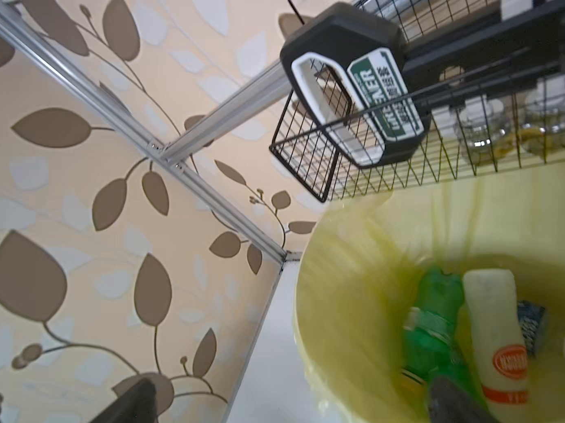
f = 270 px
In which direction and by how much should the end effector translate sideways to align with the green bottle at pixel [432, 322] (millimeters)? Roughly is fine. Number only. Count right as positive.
177

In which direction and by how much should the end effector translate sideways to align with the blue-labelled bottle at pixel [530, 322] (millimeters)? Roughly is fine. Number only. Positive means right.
288

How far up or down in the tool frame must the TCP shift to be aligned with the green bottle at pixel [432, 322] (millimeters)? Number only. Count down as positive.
153

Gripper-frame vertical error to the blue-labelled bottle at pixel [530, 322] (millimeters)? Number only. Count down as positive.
144

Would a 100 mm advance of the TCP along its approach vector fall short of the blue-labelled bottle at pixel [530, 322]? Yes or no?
Yes

